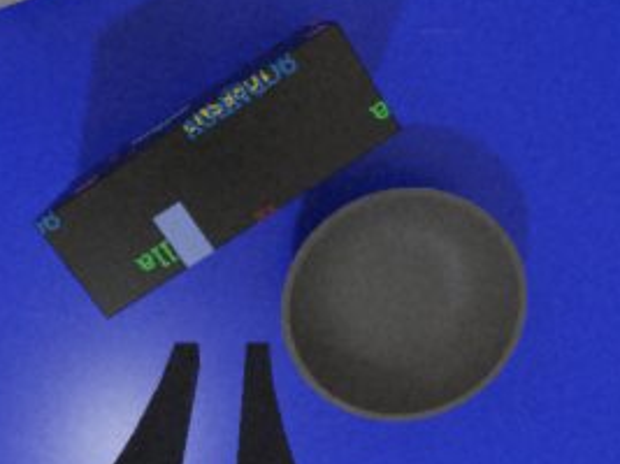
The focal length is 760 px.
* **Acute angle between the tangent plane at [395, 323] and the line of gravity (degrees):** 90
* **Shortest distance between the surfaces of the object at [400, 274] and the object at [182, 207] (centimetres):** 2.1
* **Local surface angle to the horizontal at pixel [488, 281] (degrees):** 50
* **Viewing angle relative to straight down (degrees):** 17
